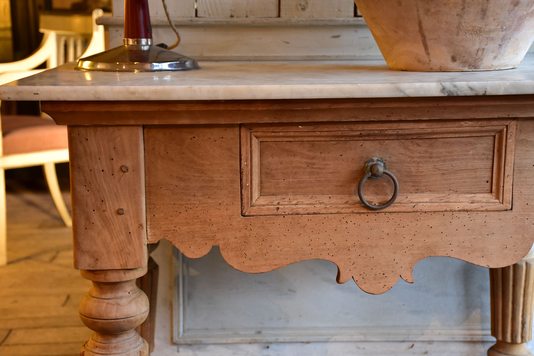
How far back from the lens is the wooden drawer? Answer in a sentence. I'd say 105.2cm.
distance camera the round metal drawer ring
Tell me briefly. Close to 103.4cm.
Please compute the straight-line distance between the wooden drawer seen at x=402, y=151 and the round metal drawer ring seen at x=377, y=172. Tell me briefly. Straight line: 5.3cm.
